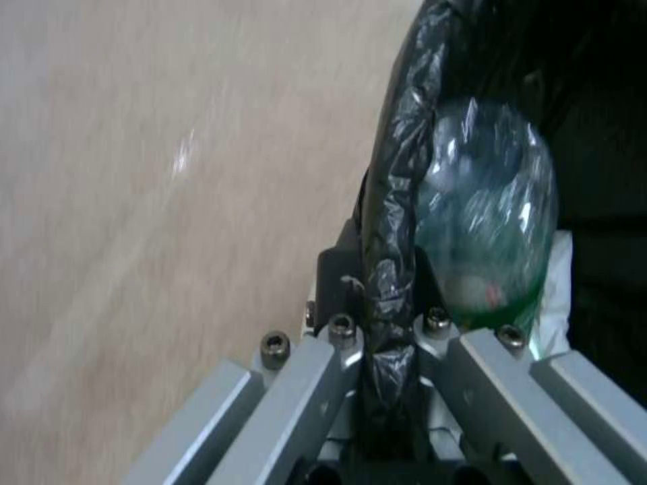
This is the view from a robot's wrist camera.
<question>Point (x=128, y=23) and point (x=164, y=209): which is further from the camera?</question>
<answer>Point (x=128, y=23)</answer>
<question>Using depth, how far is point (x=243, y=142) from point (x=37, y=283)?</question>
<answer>327 mm</answer>
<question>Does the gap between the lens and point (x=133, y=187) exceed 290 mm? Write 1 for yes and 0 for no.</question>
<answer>1</answer>
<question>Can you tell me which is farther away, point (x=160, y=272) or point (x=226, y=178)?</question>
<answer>Point (x=226, y=178)</answer>
